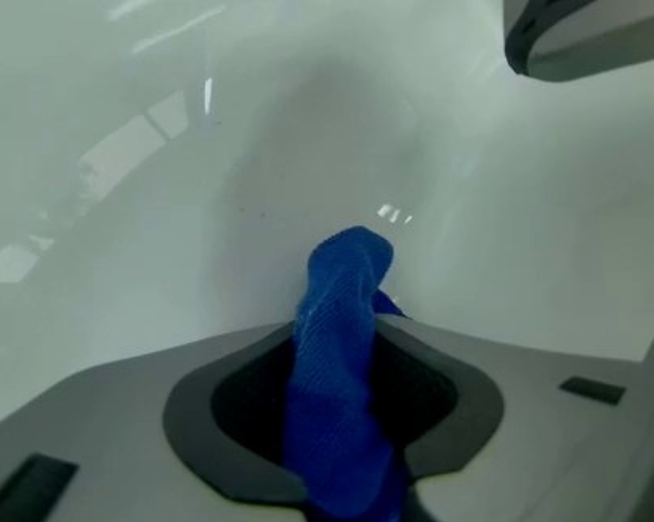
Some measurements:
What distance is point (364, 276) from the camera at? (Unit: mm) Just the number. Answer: 95
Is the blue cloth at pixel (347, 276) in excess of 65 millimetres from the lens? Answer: Yes.
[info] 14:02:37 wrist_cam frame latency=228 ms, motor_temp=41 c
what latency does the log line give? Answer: 228 ms
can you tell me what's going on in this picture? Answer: a gripper is holding a blue cloth against a shiny, curved white surface that has a few small dark specks and some light reflections on it.
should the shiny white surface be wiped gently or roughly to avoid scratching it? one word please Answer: gently
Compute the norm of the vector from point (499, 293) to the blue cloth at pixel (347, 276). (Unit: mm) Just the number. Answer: 126
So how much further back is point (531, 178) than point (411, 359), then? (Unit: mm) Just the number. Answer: 86
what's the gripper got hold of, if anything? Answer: a blue cloth
